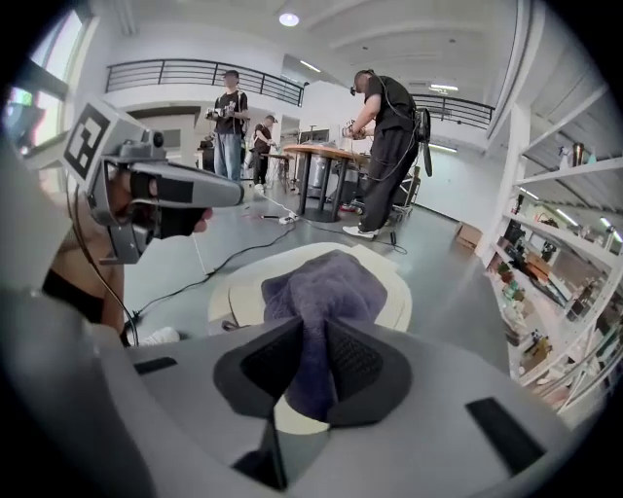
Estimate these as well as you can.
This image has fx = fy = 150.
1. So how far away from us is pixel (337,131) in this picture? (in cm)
326.0 cm from the camera.
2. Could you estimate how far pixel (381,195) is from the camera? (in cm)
About 108.6 cm.
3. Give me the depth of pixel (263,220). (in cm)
Estimated at 146.4 cm.
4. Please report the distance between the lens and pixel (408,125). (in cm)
It's 75.8 cm away.
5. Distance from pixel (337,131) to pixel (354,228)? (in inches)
Around 132.1 in.
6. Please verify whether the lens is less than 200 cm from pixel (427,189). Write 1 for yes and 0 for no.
0
